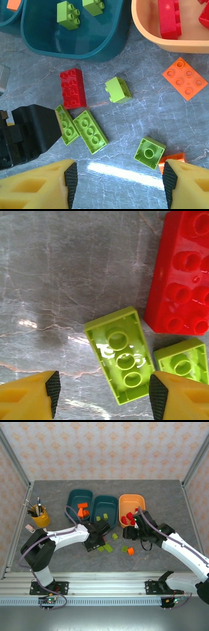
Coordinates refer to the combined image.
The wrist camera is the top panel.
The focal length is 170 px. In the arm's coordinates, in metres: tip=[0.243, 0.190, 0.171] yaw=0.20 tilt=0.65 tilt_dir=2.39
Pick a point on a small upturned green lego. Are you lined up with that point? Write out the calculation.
Small upturned green lego: pixel (149, 152)
Going straight down, the gripper lands at: (165, 134)
Offset right in the picture ≈ -0.019 m
Offset up in the picture ≈ -0.023 m
Picture right, in the arm's axes = (cos(yaw), sin(yaw)) = (cos(0.20), sin(0.20)) = (0.980, 0.199)
Picture up, in the arm's axes = (-sin(yaw), cos(yaw)) = (-0.199, 0.980)
Move = offset right * picture right + offset up * picture up = -0.019 * (0.980, 0.199) + (-0.023) * (-0.199, 0.980) = (-0.014, -0.026) m
Target = tip + move = (0.243, 0.190) + (-0.014, -0.026) = (0.229, 0.164) m
Length of the move = sqrt((-0.014)^2 + (-0.026)^2) = 0.030 m
Lined up (within 0.02 m)? 0.030 >= 0.02, so no
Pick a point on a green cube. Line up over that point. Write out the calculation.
Green cube: pixel (118, 89)
Going straight down, the gripper lands at: (165, 134)
Offset right in the picture ≈ -0.056 m
Offset up in the picture ≈ 0.061 m
Picture right, in the arm's axes = (cos(yaw), sin(yaw)) = (cos(0.20), sin(0.20)) = (0.980, 0.199)
Picture up, in the arm's axes = (-sin(yaw), cos(yaw)) = (-0.199, 0.980)
Move = offset right * picture right + offset up * picture up = -0.056 * (0.980, 0.199) + 0.061 * (-0.199, 0.980) = (-0.067, 0.049) m
Target = tip + move = (0.243, 0.190) + (-0.067, 0.049) = (0.176, 0.239) m
Length of the move = sqrt((-0.067)^2 + 0.049^2) = 0.083 m
Lined up already (within 0.02 m)? 0.083 >= 0.02, so no
